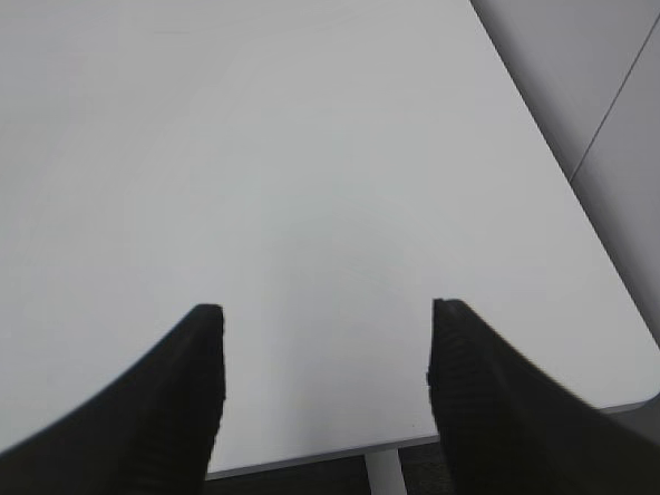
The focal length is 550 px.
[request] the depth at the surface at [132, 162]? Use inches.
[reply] 18.2 inches
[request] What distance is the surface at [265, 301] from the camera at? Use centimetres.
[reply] 39.1 centimetres
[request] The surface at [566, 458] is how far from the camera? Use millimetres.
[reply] 66 millimetres
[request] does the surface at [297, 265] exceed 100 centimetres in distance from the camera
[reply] no
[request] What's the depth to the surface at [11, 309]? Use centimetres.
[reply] 38.6 centimetres
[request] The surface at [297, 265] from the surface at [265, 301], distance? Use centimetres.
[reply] 3.7 centimetres
